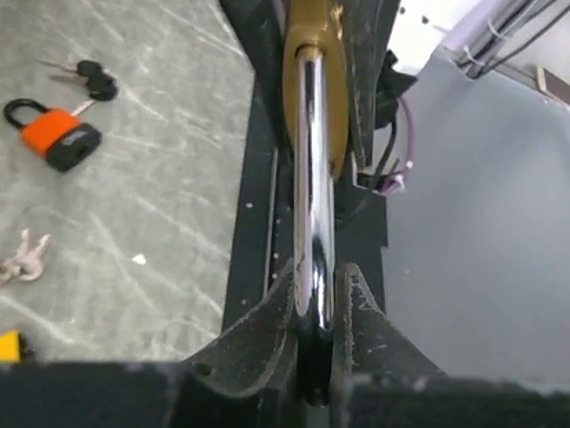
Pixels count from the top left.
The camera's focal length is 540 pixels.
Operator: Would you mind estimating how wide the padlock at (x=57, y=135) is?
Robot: Around 4.1 cm, I'd say.
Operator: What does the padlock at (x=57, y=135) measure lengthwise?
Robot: It measures roughly 7.6 cm.
